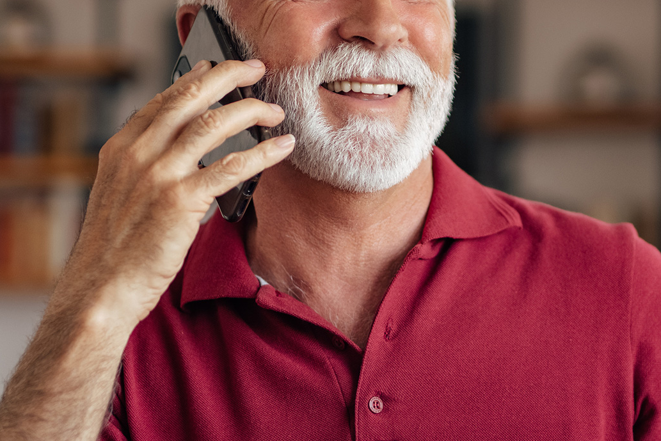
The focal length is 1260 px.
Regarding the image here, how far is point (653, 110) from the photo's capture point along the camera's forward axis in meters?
4.40

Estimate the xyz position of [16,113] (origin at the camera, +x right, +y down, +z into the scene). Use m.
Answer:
(-1.19, -0.41, 4.98)

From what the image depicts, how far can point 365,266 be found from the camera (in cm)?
141

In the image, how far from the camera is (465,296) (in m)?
1.33

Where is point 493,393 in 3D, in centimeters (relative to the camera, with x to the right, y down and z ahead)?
(17, 18, 127)

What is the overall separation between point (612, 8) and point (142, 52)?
5.98 ft

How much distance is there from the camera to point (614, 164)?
15.2ft

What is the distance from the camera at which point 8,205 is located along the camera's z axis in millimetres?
4974

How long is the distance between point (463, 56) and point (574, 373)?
11.6 ft

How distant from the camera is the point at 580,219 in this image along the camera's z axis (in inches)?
55.1

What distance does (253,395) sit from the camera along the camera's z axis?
1290mm

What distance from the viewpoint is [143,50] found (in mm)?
5029

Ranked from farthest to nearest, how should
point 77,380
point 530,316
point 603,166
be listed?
1. point 603,166
2. point 530,316
3. point 77,380

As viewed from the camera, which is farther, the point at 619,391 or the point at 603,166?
the point at 603,166

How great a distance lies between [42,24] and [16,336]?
124 centimetres

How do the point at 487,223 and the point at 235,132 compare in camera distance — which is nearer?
the point at 235,132

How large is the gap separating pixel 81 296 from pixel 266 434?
0.26 m

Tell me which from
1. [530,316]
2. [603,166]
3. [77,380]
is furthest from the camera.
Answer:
[603,166]

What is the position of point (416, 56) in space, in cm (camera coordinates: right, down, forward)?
(9, -18, 137)

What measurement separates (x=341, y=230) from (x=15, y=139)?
3776mm

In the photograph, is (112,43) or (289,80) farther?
(112,43)

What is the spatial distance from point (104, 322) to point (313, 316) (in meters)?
0.26

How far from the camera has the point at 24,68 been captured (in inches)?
194
